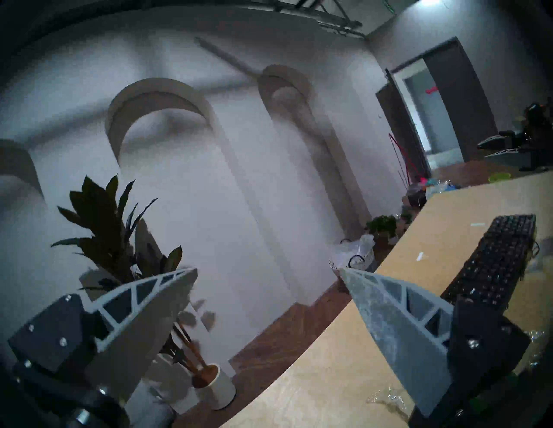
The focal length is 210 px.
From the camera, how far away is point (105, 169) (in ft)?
3.90

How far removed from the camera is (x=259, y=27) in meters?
2.04

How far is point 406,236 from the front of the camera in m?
0.70

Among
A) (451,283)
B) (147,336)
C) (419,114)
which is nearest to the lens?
(147,336)

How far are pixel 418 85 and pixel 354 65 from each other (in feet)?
5.19

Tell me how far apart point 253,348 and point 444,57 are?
505.9 cm

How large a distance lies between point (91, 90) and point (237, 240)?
1.56 meters

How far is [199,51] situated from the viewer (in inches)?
63.88

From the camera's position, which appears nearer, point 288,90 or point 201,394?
point 201,394

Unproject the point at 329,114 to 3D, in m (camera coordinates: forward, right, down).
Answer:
(2.423, 0.673, -1.173)

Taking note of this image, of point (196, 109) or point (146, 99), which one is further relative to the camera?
point (196, 109)

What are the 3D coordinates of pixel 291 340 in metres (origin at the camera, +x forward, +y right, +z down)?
(1.575, 0.150, 1.008)

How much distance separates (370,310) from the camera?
0.09 m

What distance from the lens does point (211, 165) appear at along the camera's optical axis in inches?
69.03

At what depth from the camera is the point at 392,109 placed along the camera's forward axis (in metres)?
3.63

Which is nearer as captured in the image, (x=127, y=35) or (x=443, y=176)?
(x=127, y=35)

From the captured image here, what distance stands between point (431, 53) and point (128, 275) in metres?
5.13

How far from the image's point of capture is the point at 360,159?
2.62 m

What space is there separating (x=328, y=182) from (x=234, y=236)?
1385mm

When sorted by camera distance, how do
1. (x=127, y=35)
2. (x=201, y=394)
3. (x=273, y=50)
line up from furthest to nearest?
1. (x=273, y=50)
2. (x=127, y=35)
3. (x=201, y=394)

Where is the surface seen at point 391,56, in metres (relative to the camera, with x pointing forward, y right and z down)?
(3.620, 2.379, -3.139)

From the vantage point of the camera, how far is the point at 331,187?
252.8 cm

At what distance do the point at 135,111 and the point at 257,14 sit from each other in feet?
6.03
